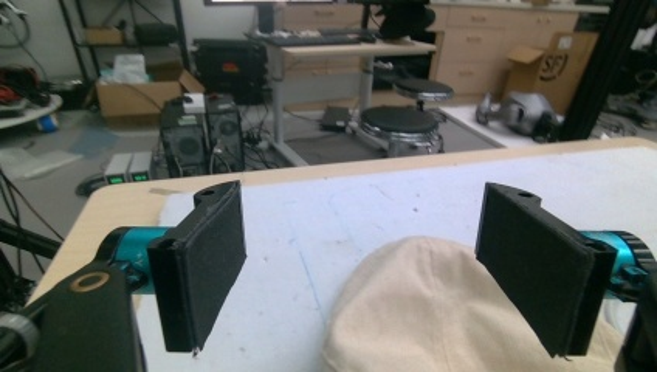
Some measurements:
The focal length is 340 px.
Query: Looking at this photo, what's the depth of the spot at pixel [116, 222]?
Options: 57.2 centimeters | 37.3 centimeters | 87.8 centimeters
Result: 37.3 centimeters
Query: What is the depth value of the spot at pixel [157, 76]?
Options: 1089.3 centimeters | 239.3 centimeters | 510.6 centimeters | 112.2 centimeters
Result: 239.3 centimeters
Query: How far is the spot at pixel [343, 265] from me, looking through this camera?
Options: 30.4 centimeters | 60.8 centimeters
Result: 30.4 centimeters
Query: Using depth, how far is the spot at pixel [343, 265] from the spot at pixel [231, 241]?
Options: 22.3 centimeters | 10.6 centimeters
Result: 22.3 centimeters
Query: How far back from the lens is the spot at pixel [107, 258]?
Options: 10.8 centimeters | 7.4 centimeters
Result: 7.4 centimeters
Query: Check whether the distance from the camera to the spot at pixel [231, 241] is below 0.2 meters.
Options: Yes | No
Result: Yes
